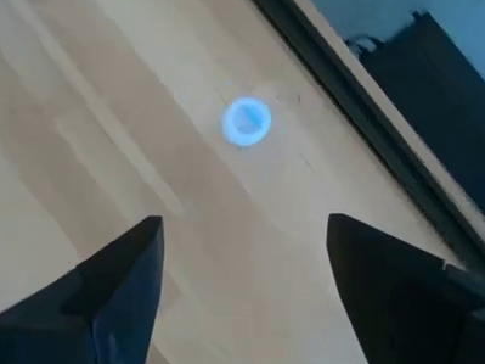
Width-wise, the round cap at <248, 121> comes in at 3 centimetres.
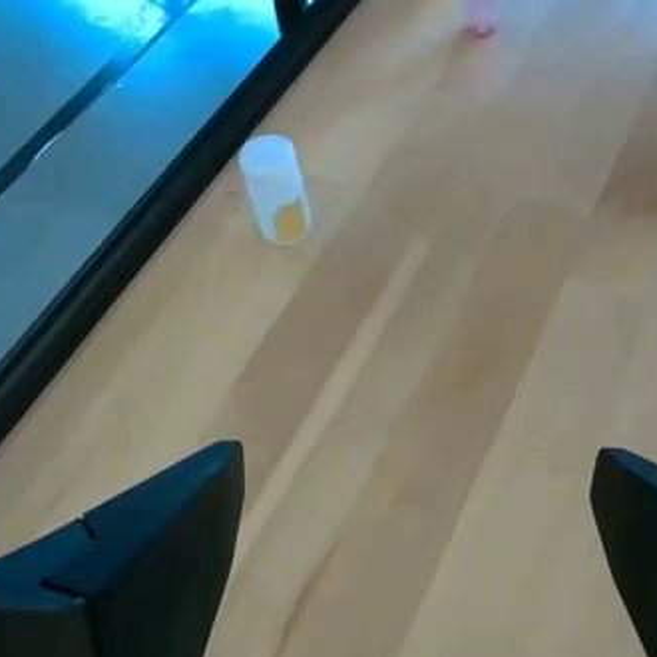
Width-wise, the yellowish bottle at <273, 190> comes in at 3 centimetres.
